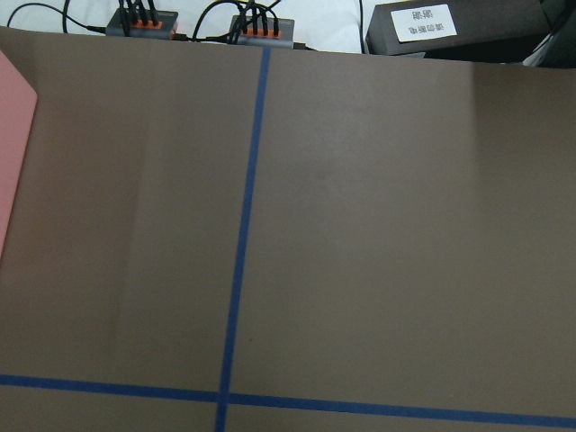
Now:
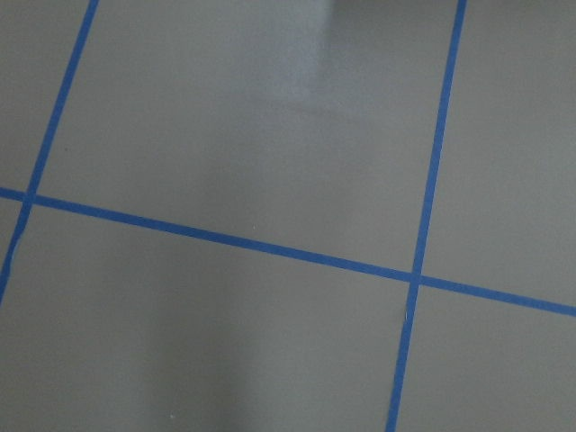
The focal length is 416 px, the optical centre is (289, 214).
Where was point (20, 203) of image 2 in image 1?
[214, 405]
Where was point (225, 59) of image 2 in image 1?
[385, 223]
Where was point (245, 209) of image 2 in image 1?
[437, 377]
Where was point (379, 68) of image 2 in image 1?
[534, 208]
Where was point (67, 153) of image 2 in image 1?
[252, 344]
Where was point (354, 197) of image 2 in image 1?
[542, 347]
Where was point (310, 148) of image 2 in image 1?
[488, 302]
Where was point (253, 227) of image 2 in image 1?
[450, 395]
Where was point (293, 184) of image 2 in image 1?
[480, 343]
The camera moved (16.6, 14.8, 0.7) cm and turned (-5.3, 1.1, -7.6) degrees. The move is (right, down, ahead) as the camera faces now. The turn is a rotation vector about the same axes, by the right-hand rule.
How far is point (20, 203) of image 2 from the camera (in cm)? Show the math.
In image 1: (214, 405)
Lens distortion: small
Corrected for the turn = (214, 405) rotated by (5.3, -1.1, 7.6) degrees = (187, 349)
Disparity in x = 187 - 20 = 167 px
Pixels from centre = 187 - 289 = -102 px
Depth = (focal length · move right - pixels from centre · move ahead) / disparity = (416 · 16.6 - (-102) · 0.7) / 167 = (6905.6 - (-71.4)) / 167 = 6977 / 167 = 41.8 cm
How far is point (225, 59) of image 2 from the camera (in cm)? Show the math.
In image 1: (385, 223)
Lens distortion: small
Corrected for the turn = (385, 223) rotated by (5.3, -1.1, 7.6) degrees = (377, 197)
Disparity in x = 377 - 225 = 152 px
Pixels from centre = 377 - 289 = 88 px
Depth = (focal length · move right - pixels from centre · move ahead) / disparity = (416 · 16.6 - 88 · 0.7) / 152 = (6905.6 - 61.6) / 152 = 6844 / 152 = 45.0 cm
